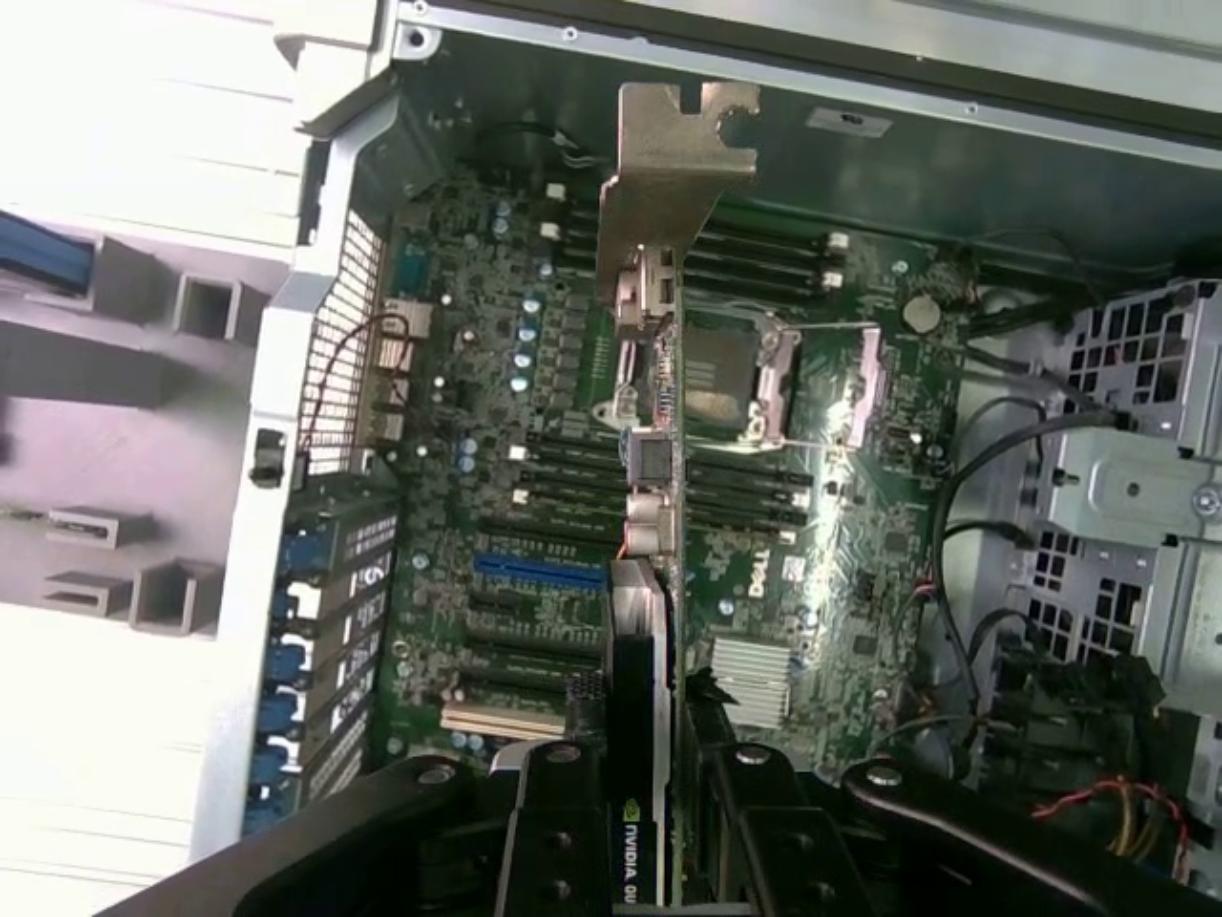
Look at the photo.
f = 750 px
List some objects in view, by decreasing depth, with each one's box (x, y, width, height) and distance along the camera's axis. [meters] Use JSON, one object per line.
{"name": "black cable", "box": [945, 520, 92, 30], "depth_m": 0.420}
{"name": "black ram slot", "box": [464, 627, 139, 34], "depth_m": 0.402}
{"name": "green motherboard", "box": [374, 172, 588, 606], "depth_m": 0.401}
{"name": "black ram slot", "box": [458, 665, 109, 32], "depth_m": 0.401}
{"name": "black ram slot", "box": [468, 590, 59, 23], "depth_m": 0.399}
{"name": "black ram slot", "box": [477, 518, 145, 30], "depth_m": 0.399}
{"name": "black cable", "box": [962, 344, 144, 67], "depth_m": 0.397}
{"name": "black ram slot", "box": [531, 445, 91, 29], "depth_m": 0.397}
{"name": "black cable", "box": [968, 608, 73, 53], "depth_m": 0.385}
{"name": "black cable", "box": [475, 120, 123, 48], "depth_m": 0.365}
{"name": "black cable", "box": [930, 413, 187, 300], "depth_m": 0.350}

